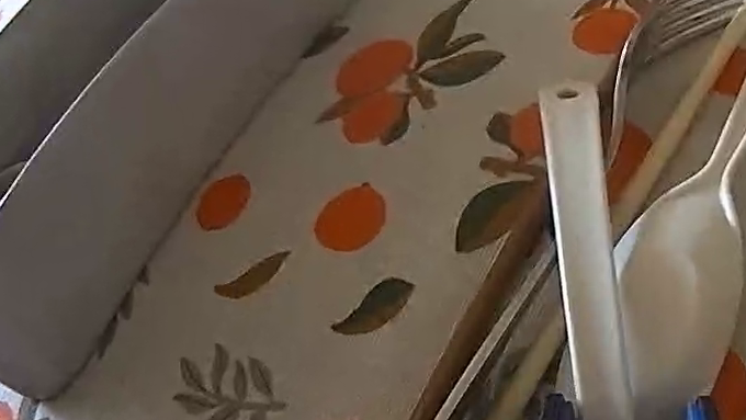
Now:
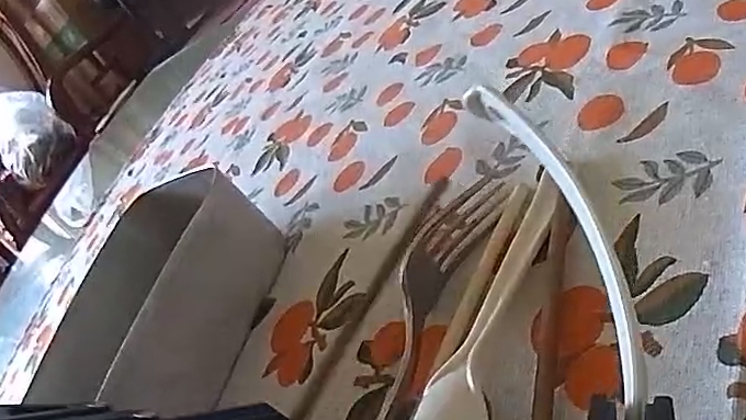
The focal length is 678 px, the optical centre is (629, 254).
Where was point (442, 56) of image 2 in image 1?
out of view
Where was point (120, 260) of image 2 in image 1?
out of view
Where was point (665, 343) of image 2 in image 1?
out of view
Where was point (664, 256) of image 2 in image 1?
out of view
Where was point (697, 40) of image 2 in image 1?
out of view
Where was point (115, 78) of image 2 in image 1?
out of view
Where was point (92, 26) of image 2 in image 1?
out of view
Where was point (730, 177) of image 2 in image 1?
out of view
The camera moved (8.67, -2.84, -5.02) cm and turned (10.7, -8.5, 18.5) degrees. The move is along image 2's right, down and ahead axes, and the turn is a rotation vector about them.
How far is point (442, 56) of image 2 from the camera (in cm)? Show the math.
Same point in image 1: out of view, so can't triangulate
Estimated depth ≈ 36.8 cm
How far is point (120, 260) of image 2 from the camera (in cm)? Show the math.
Same point in image 1: out of view, so can't triangulate
Estimated depth ≈ 31.1 cm
